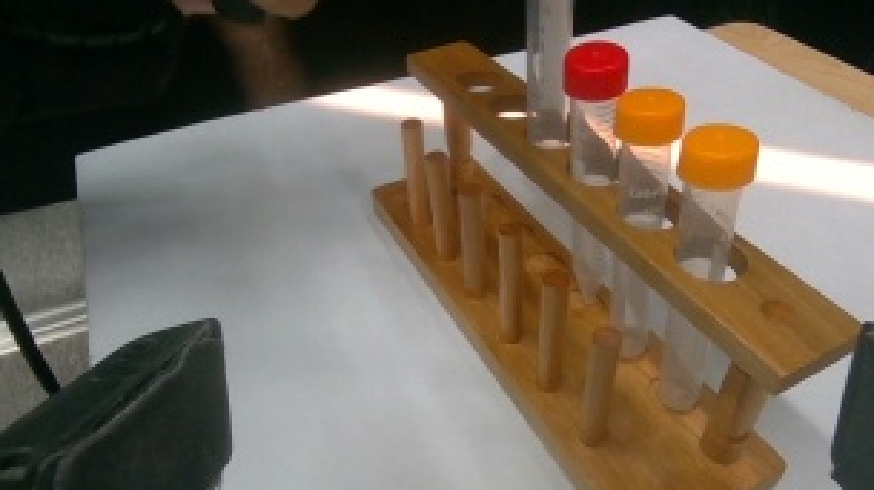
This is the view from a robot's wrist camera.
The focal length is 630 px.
Can you estimate how far the wooden rack at (666, 468) is from the red cap at (594, 58)?
=> About 143 mm.
Wider than 8.3 mm? I mean the red cap at (594, 58).
=> Yep.
From this vantage point, how far off is the wooden rack at (666, 468)?
=> About 225 mm.
